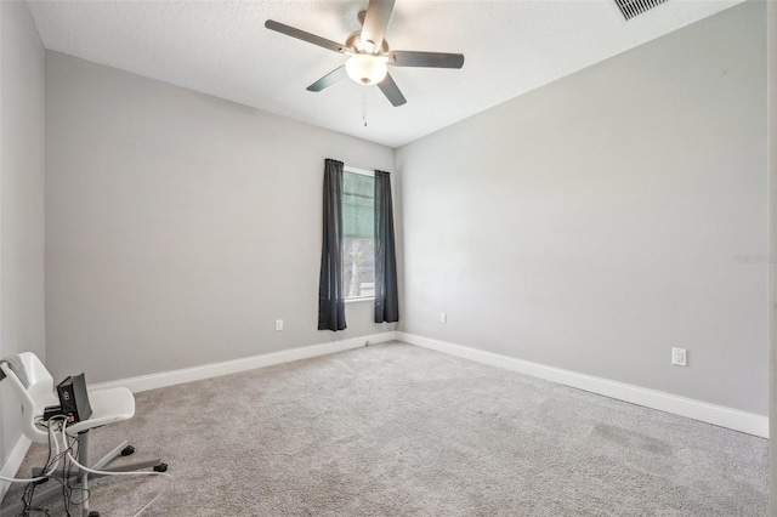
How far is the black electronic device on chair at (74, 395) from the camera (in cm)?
139.5
